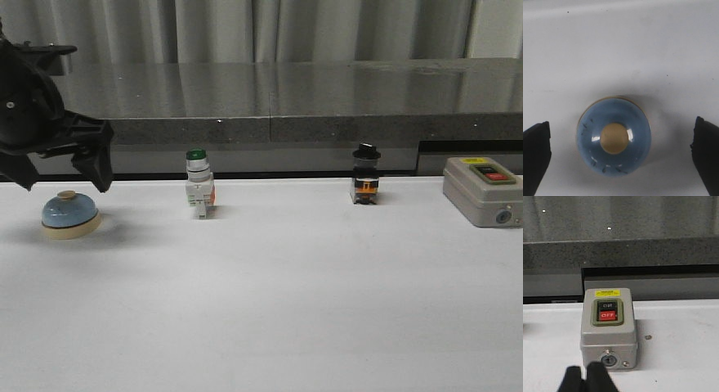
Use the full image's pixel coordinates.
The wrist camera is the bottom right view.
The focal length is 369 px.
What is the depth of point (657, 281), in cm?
51.7
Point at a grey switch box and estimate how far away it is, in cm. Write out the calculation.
Location: (607, 327)
Endpoints: (581, 329), (636, 329)
Size in the image = 636 - 581 = 55 px
True size ≈ 5.7 cm
Distance from the camera = focal length · true size / size in the image = 369 · 5.7 / 55 = 38.2 cm
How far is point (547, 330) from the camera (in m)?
0.477
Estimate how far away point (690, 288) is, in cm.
51.7
